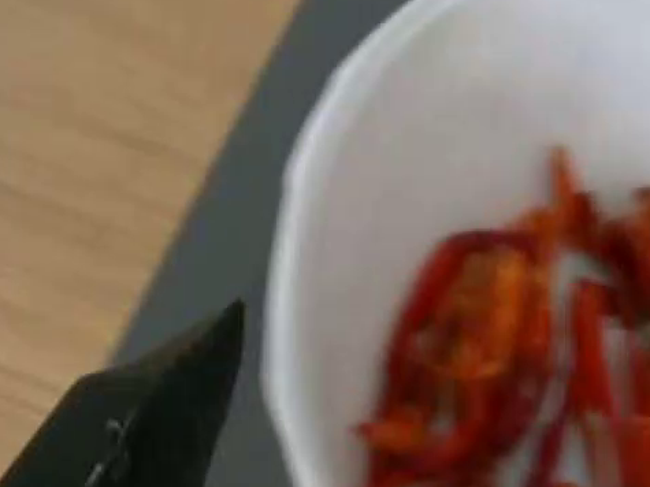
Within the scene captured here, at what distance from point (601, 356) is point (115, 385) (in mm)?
182

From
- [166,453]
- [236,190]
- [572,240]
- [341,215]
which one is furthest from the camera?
[236,190]

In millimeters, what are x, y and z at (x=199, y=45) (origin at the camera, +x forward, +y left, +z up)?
(361, 60, 73)

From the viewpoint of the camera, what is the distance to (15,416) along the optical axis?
25.5 cm

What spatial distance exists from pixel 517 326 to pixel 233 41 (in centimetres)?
19.6

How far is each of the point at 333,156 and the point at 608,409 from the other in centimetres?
11.6

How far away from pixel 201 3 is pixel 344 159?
19.3 cm

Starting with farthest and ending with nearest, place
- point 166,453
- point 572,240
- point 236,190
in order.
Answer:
point 236,190 → point 572,240 → point 166,453

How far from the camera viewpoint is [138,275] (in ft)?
0.944

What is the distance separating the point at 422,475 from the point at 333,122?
0.292ft

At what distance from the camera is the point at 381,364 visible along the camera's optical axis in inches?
9.38

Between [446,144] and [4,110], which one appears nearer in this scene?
[446,144]

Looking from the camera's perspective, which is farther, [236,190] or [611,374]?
[236,190]

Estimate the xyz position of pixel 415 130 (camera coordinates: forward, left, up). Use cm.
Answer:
(23.6, -3.2, 2.9)

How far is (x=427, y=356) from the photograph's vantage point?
0.784ft

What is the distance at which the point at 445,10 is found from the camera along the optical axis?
0.227 m

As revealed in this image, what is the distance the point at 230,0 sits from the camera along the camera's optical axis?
381mm

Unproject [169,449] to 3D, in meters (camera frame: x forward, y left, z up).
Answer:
(0.105, 0.023, -0.024)

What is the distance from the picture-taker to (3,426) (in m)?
0.253

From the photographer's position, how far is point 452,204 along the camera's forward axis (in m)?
0.255

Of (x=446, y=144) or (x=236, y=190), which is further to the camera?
(x=236, y=190)

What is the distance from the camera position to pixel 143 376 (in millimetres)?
104

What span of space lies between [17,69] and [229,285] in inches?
5.48
